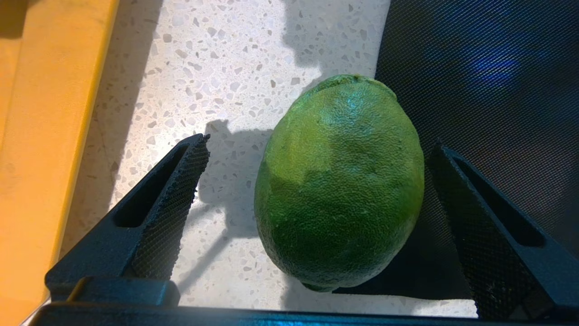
Which object lies further away from the lens, the surface at 472,244 or the surface at 432,85? Answer in a sentence. Between the surface at 472,244 and the surface at 432,85, the one lying at greater depth is the surface at 432,85.
Which object lies further away from the lens, the surface at 228,290 or the surface at 50,233? Answer in a sentence. Between the surface at 228,290 and the surface at 50,233, the one lying at greater depth is the surface at 228,290.
Find the distance between the surface at 50,233 and the surface at 239,232. Answer in a sentence. Going straight from the surface at 50,233 to the surface at 239,232 covers 7.2 cm.
What is the distance between the camera and the surface at 15,21? Answer in a sentence. The range from the camera to the surface at 15,21 is 11.2 cm.
